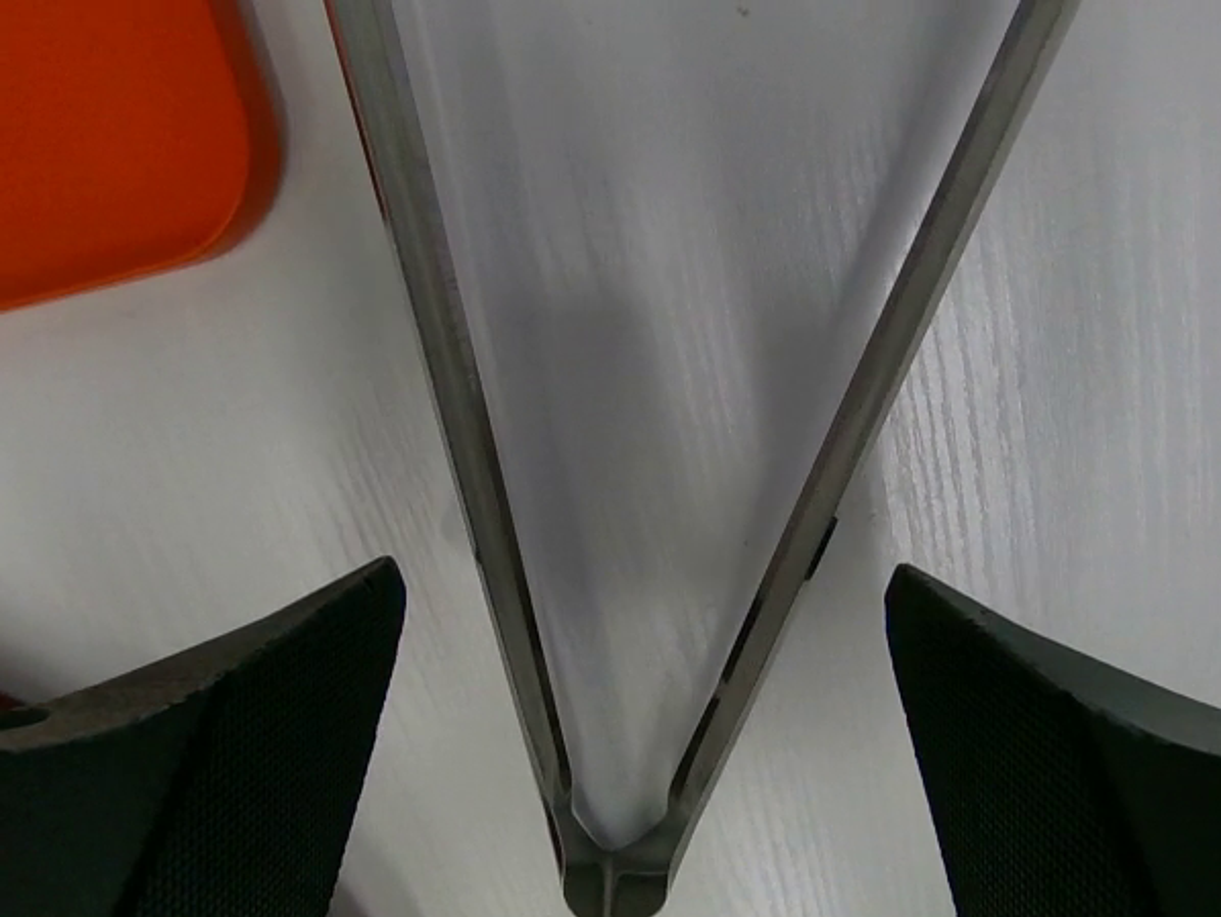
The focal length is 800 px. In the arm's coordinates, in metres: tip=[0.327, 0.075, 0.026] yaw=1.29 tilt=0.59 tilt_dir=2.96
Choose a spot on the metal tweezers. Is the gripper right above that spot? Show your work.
Metal tweezers: pixel (615, 889)
Where the gripper would land: (648, 555)
Error right in the picture: about -0.007 m
Error up in the picture: about -0.081 m
Picture right, in the arm's axes = (cos(yaw), sin(yaw)) = (cos(1.29), sin(1.29)) = (0.277, 0.961)
Picture up, in the arm's axes = (-sin(yaw), cos(yaw)) = (-0.961, 0.277)
Move = error right * picture right + error up * picture up = -0.007 * (0.277, 0.961) + (-0.081) * (-0.961, 0.277) = (0.076, -0.029) m
Goal = tip + move = (0.327, 0.075) + (0.076, -0.029) = (0.403, 0.046) m
Length of the move = sqrt(0.076^2 + (-0.029)^2) = 0.081 m
Lined up (within 0.02 m)? 0.081 >= 0.02, so no
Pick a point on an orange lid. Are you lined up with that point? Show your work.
Orange lid: pixel (137, 131)
Where the gripper would land: (648, 555)
Error right in the picture: about -0.091 m
Error up in the picture: about 0.081 m
Picture right, in the arm's axes = (cos(yaw), sin(yaw)) = (cos(1.29), sin(1.29)) = (0.277, 0.961)
Picture up, in the arm's axes = (-sin(yaw), cos(yaw)) = (-0.961, 0.277)
Move = error right * picture right + error up * picture up = -0.091 * (0.277, 0.961) + 0.081 * (-0.961, 0.277) = (-0.103, -0.065) m
Goal = tip + move = (0.327, 0.075) + (-0.103, -0.065) = (0.224, 0.010) m
Length of the move = sqrt((-0.103)^2 + (-0.065)^2) = 0.122 m
Lined up (within 0.02 m)? 0.122 >= 0.02, so no
